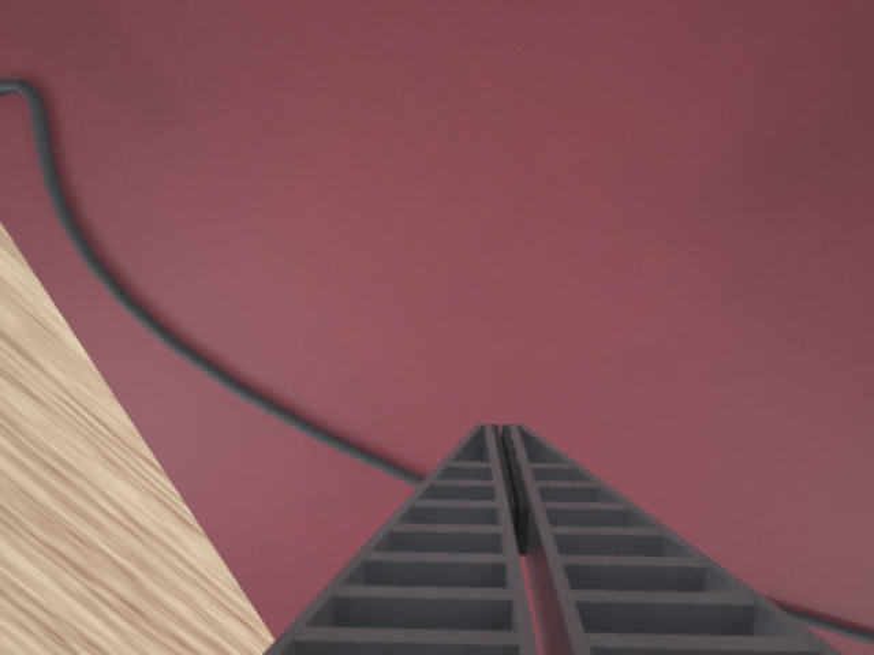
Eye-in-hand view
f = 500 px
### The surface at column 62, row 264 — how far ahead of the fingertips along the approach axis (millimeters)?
Approximately 64 mm.

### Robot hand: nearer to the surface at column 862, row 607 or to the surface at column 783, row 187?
The surface at column 783, row 187.

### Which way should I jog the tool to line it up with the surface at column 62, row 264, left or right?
Left.

